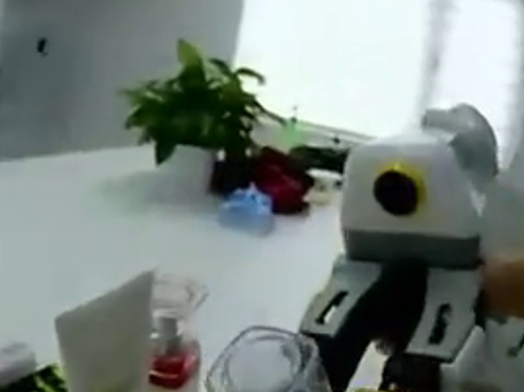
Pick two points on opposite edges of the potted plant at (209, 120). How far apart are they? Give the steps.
Physical span: about 27.4 cm
Edge pixels: (172, 76), (243, 159)
Span in the image = sqrt((243 - 172)^2 + (159 - 76)^2) = 109 px
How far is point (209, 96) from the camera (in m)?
0.964
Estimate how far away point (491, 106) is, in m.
1.882
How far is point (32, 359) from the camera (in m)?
0.330
